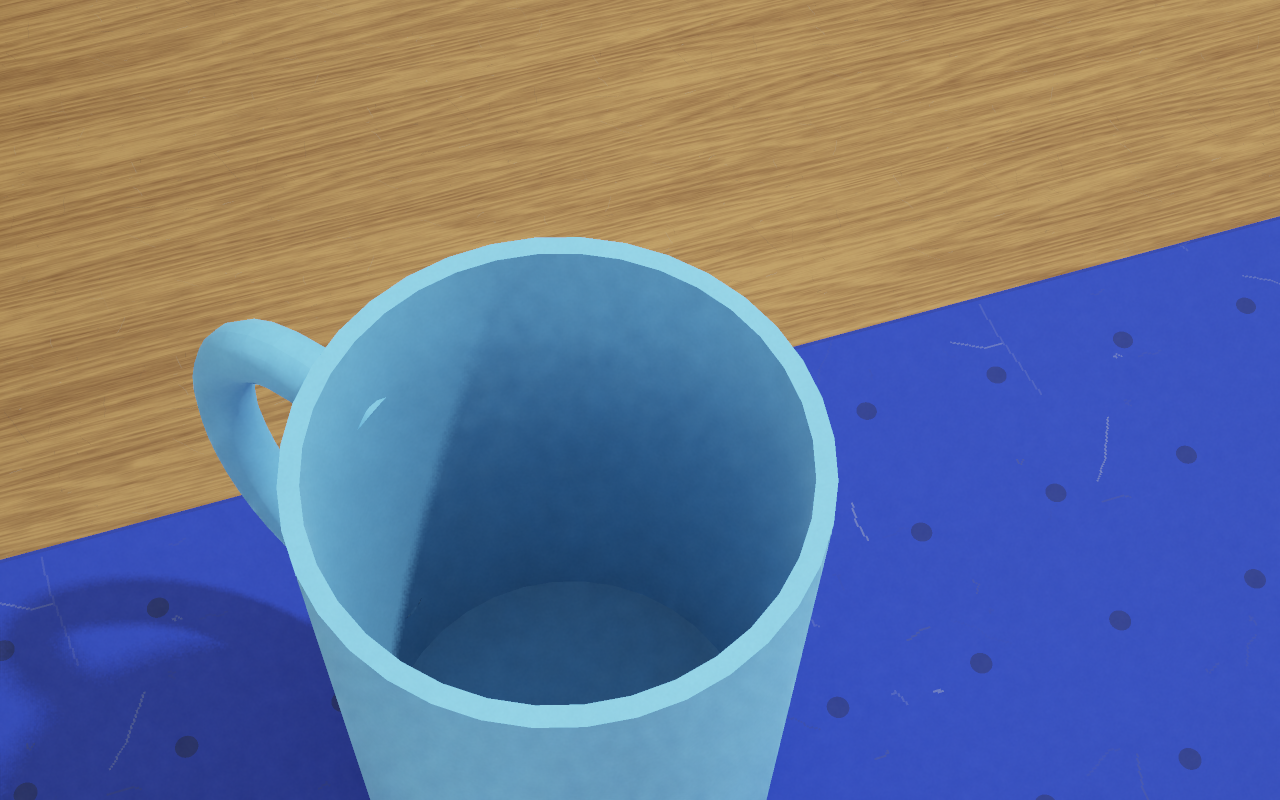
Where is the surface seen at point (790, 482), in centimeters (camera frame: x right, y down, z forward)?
(2.2, 1.2, 26.5)

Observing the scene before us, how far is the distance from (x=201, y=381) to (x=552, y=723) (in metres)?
0.098

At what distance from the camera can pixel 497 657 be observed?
34.6cm

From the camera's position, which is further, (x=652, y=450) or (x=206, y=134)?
(x=206, y=134)

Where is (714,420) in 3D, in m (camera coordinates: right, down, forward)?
(0.012, 0.003, 0.284)

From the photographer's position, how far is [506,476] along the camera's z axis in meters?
0.314

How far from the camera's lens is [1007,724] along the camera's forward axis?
34.6 centimetres

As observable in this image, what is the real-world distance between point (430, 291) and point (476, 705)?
2.54 inches

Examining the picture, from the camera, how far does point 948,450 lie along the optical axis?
37.7cm

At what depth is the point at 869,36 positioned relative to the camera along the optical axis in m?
1.626

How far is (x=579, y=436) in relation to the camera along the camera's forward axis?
1.004 ft

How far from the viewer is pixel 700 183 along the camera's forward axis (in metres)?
1.535

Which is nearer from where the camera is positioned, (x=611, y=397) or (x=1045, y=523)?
(x=611, y=397)

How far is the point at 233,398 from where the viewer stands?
29.2cm

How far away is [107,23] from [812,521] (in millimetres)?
1509

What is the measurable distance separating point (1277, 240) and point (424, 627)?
0.698 ft

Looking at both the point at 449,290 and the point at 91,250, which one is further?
the point at 91,250
